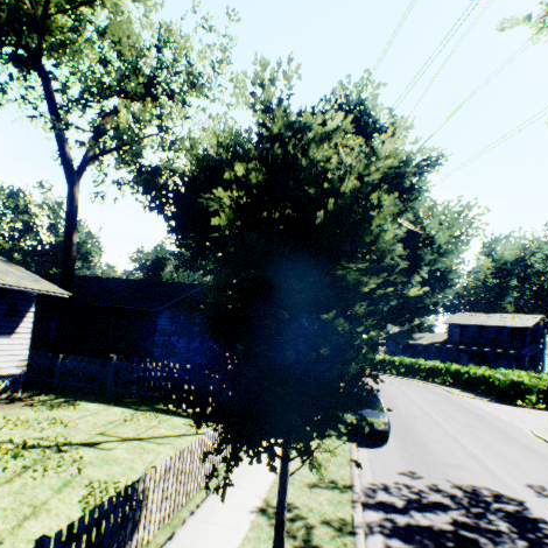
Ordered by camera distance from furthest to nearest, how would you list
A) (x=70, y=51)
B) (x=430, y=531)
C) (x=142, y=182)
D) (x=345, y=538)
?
1. (x=142, y=182)
2. (x=70, y=51)
3. (x=430, y=531)
4. (x=345, y=538)

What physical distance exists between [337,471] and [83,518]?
7685mm

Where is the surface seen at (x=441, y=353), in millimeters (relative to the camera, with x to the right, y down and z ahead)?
(26004, 12800, 59749)

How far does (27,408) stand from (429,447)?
50.6ft

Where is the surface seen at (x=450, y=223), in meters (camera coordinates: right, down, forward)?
(14.14, -3.91, 31.87)

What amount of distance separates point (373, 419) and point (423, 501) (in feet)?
18.8

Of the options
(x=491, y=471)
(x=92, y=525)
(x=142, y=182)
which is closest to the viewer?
(x=92, y=525)

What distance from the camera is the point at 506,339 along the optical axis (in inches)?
2303

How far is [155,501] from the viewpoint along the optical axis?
5989 mm

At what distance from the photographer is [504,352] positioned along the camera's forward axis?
4950 cm

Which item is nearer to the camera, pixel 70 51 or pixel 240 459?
pixel 240 459

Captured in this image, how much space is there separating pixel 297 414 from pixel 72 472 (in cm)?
674

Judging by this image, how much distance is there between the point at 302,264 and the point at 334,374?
1404 millimetres

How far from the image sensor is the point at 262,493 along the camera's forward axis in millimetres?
8125

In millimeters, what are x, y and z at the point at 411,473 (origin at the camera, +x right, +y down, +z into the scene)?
(4088, 6040, 11050)

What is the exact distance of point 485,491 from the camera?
10349 millimetres

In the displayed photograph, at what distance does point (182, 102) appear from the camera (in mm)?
28087

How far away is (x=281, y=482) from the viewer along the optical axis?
529 centimetres

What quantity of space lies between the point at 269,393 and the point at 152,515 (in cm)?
344

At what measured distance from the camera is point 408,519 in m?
8.04

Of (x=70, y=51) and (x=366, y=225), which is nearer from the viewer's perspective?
(x=366, y=225)

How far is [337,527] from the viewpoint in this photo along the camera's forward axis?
277 inches

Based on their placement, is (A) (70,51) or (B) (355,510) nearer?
(B) (355,510)
